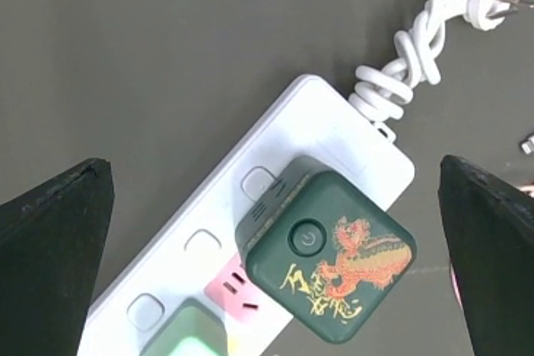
Suppose the white power strip near (187, 251) is centered in the frame; which way should the camera turn to center the dark green cube adapter near (327, 258) instead, right or left?
Right.
Which of the two gets the larger horizontal pixel coordinate, the dark green cube adapter near (327, 258) or the white power strip near (187, 251)?
The dark green cube adapter.
